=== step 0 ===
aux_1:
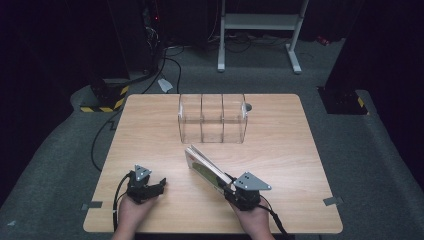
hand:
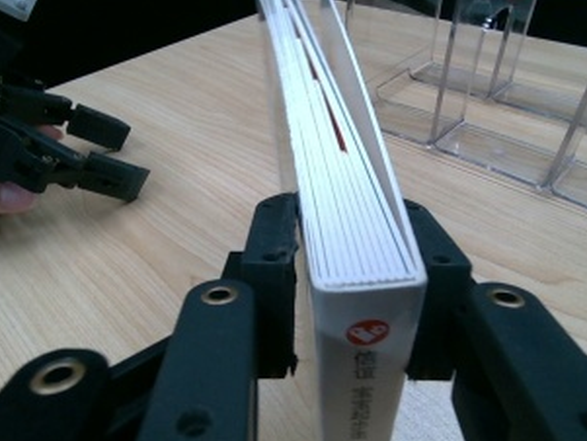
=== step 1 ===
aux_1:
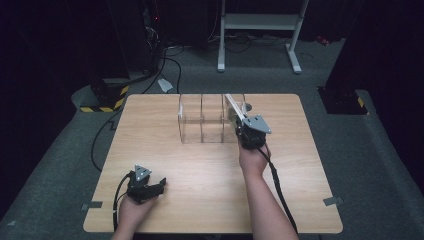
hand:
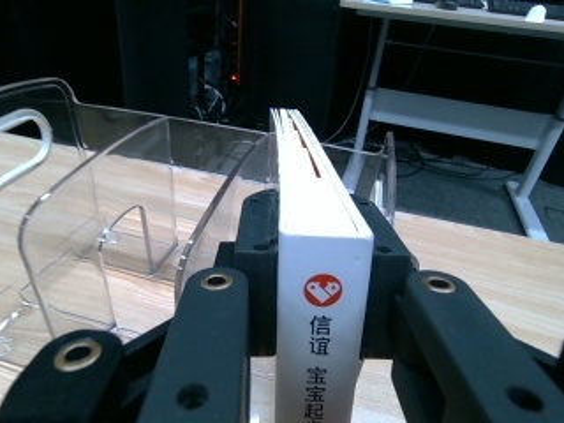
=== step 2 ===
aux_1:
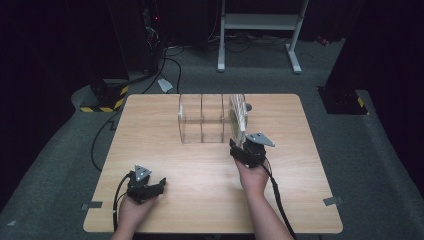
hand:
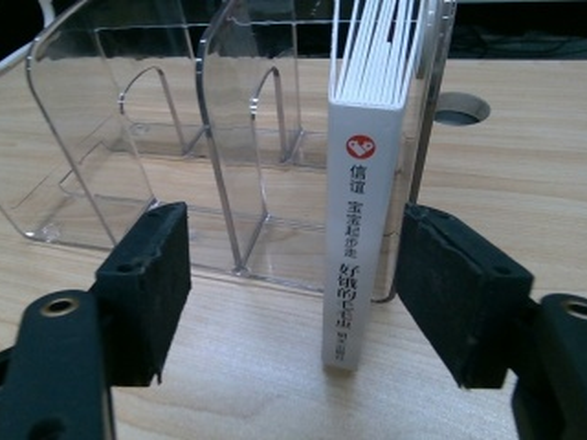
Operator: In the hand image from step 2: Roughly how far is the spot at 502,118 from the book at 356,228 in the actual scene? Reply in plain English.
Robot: I get 258 mm.
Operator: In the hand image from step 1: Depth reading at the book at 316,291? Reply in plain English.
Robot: Maybe 75 mm.
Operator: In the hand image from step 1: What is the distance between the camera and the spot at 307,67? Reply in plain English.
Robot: It's about 1613 mm away.
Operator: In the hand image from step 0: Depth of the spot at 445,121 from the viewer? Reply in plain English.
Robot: About 296 mm from the camera.
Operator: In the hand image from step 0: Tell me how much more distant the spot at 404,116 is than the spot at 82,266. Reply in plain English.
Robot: The gap is 100 mm.
